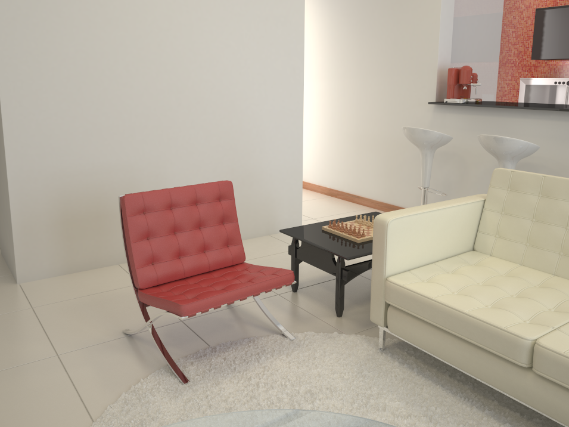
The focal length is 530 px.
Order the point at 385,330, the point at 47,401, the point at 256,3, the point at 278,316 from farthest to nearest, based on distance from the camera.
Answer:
the point at 256,3 → the point at 278,316 → the point at 385,330 → the point at 47,401

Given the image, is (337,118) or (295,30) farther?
(337,118)

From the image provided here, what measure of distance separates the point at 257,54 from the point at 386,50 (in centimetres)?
167

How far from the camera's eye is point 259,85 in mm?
4502

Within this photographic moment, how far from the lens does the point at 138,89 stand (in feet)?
12.8

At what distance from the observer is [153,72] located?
3.94 m

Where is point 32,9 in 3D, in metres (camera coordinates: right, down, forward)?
(-1.66, -1.34, 3.39)

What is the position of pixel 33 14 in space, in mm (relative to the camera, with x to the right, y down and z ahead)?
(-1658, -1311, 3401)

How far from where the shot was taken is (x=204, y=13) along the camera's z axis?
4073mm

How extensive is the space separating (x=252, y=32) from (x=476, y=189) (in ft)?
8.02

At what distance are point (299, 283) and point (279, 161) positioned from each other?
4.64ft

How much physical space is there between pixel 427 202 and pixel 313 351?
8.14 feet

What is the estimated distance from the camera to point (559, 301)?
7.94 ft

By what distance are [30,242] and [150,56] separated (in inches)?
62.8

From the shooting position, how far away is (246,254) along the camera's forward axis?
172 inches

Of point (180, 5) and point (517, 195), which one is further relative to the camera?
point (180, 5)

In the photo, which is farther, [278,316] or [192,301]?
[278,316]

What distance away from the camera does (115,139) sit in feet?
12.8

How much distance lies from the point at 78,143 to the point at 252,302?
169 centimetres

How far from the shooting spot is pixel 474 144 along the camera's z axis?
4739 mm

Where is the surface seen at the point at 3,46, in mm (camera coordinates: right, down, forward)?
(-1820, -1076, 3342)

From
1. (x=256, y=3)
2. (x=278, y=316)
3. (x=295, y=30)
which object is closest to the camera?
(x=278, y=316)

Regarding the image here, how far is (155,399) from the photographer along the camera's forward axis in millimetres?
2416
